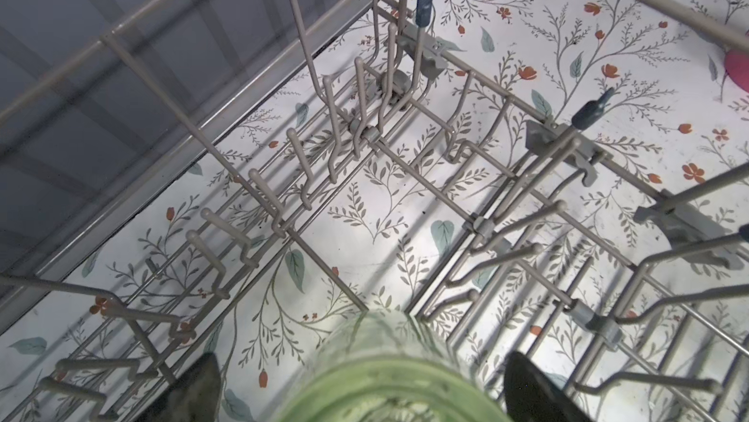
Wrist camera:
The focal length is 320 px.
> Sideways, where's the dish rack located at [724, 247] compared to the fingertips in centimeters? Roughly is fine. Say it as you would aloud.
eighteen centimetres right
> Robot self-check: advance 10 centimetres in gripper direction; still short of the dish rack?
nope
